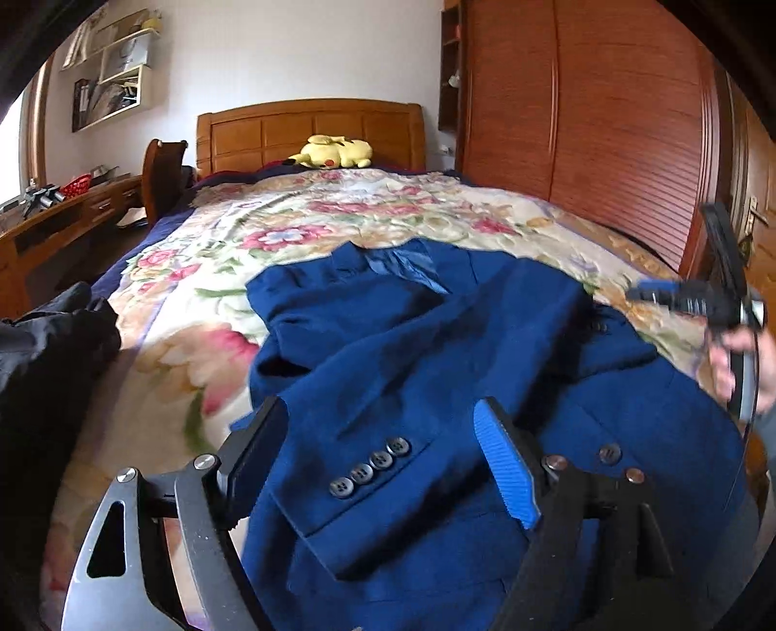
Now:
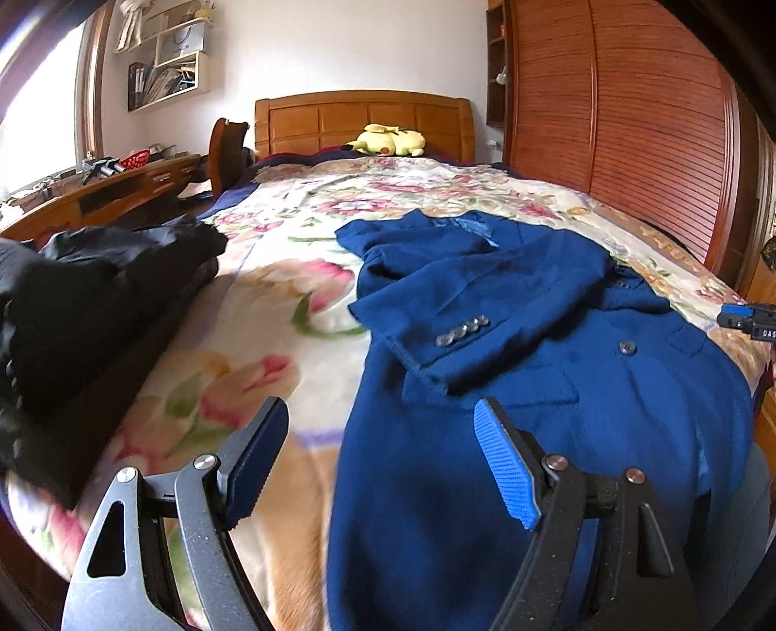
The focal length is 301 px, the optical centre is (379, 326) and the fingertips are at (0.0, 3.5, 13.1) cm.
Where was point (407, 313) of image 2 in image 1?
[297, 440]
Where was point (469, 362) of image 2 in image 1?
[375, 526]
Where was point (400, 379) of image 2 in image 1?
[287, 554]
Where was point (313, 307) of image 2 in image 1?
[206, 409]
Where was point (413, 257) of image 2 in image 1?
[323, 338]
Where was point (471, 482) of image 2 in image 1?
out of view
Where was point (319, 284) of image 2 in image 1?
[216, 371]
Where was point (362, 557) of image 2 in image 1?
out of view
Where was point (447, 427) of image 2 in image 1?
[349, 624]
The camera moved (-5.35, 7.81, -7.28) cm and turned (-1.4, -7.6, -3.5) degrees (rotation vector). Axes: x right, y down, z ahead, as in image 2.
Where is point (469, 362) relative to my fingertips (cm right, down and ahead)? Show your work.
Same point in image 1: (375, 526)
Lens distortion: too large to triangulate
Estimated depth ≈ 20.5 cm
Right of the camera ≈ 6.4 cm
Down from the camera ≈ 2.6 cm
Offset = (right, down, depth) − fingertips = (6.4, 2.6, 20.5) − (0.0, 3.5, 13.1) = (6.4, -0.9, 7.4) cm
Between the fingers? no
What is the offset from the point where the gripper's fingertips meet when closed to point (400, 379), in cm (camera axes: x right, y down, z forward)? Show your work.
Same point in image 1: (287, 554)
Lens distortion: too large to triangulate
Estimated depth ≈ 20.0 cm
Right of the camera = (x − centre x) × depth / focal length = (400 − 379) × 20.0 / 301 = 1.4 cm
Down from the camera = (y − centre y) × depth / focal length = (379 − 326) × 20.0 / 301 = 3.5 cm
Offset = (right, down, depth) − fingertips = (1.4, 3.5, 20.0) − (0.0, 3.5, 13.1) = (1.4, 0.0, 6.9) cm
Between the fingers? no
